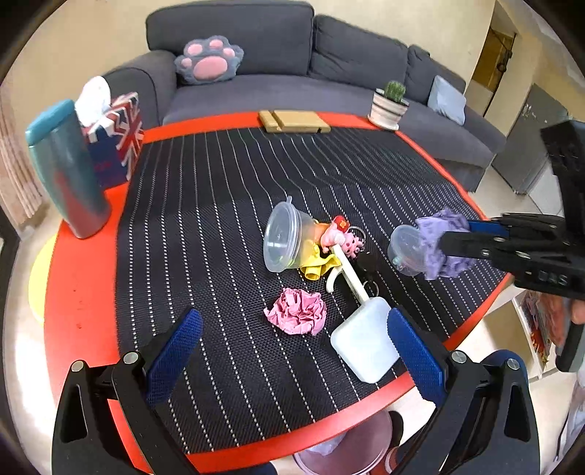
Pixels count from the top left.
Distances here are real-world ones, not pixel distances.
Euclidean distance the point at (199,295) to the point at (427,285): 24cm
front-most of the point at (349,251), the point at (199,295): the point at (199,295)
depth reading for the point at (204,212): 22cm
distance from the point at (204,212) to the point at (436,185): 40cm
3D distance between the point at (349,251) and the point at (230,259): 12cm
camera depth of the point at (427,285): 22cm
